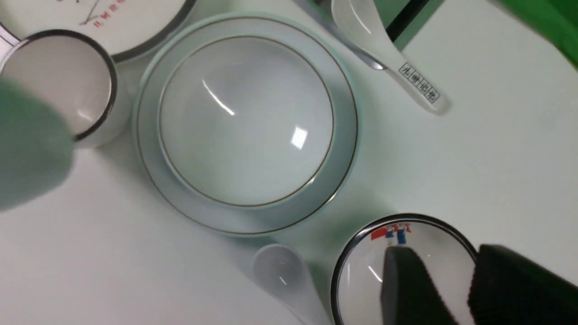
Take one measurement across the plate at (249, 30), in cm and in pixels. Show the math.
Real size: about 17.6 cm
Edges: (133, 124), (356, 124)
Size in pixels = 356 - 133 = 223 px
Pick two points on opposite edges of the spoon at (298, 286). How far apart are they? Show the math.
Real size: about 7.1 cm
Edges: (258, 251), (324, 309)
Size in pixels = sqrt((324 - 258)^2 + (309 - 251)^2) = 88 px
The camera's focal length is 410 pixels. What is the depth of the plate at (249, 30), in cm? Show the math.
Distance = focal length * real size / size in pixels = 410 * 17.6 / 223 = 32.4 cm
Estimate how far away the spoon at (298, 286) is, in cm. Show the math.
Distance = focal length * real size / size in pixels = 410 * 7.1 / 88 = 33.1 cm
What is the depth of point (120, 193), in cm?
33.2
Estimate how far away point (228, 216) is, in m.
0.323
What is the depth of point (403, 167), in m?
0.348
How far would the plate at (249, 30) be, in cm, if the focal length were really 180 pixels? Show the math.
Distance = focal length * real size / size in pixels = 180 * 17.6 / 223 = 14.2 cm
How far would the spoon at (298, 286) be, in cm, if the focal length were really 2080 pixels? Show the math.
Distance = focal length * real size / size in pixels = 2080 * 7.1 / 88 = 167.8 cm
